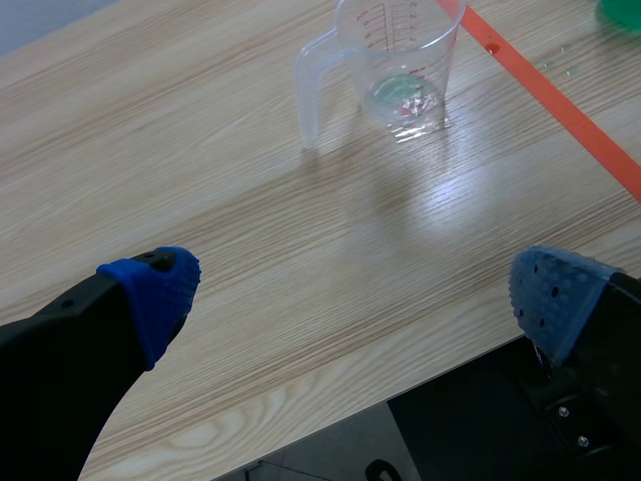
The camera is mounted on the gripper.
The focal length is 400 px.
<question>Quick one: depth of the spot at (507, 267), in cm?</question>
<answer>Looks like 26.6 cm.</answer>
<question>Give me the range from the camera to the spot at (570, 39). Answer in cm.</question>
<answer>33.2 cm, roughly.</answer>
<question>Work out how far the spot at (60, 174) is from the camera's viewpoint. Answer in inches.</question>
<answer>Estimated at 15.6 in.</answer>
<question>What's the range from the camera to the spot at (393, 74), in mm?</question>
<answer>Approximately 278 mm.</answer>
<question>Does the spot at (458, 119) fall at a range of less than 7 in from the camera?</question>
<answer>No.</answer>
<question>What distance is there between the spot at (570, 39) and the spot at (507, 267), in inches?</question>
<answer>I get 8.6 in.</answer>
